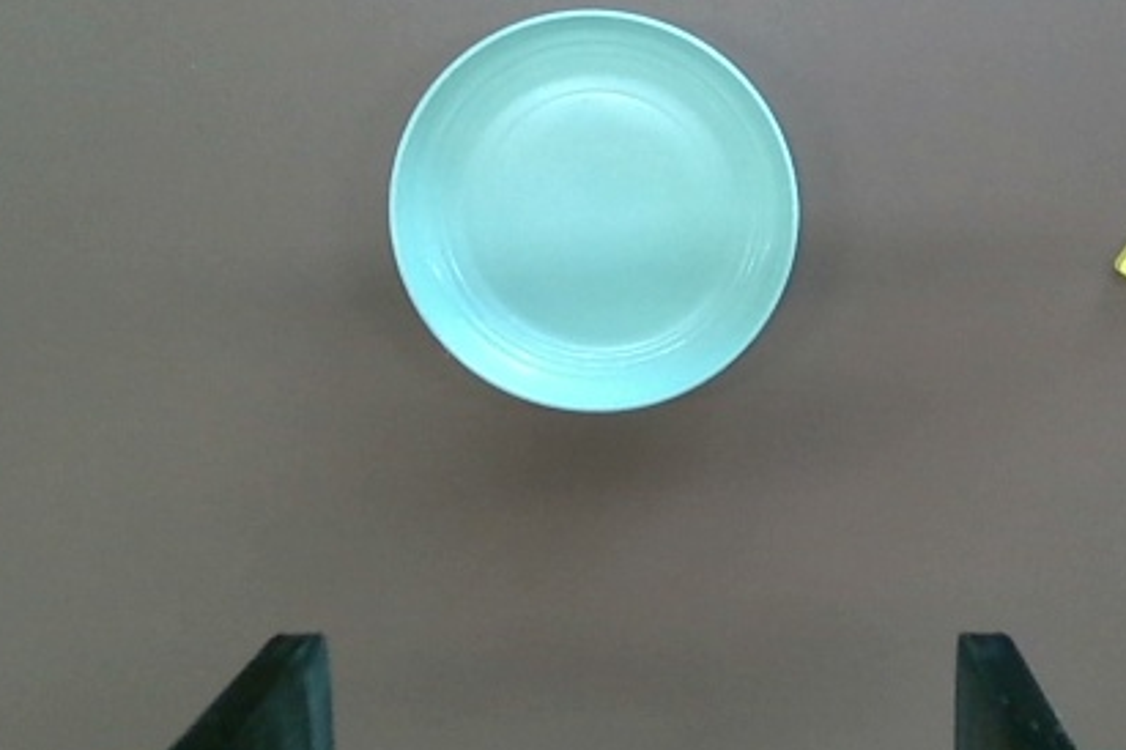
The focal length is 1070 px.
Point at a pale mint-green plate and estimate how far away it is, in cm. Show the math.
Pixel: (590, 190)
Opposite edges: (390, 210), (798, 210)
Apparent span = 798 - 390 = 408 px
Real span ~ 19.7 cm
Depth = focal length * real span / apparent span = 1070 * 19.7 / 408 = 51.7 cm
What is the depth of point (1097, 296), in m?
0.559
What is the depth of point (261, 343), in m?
0.545
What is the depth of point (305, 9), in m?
0.516
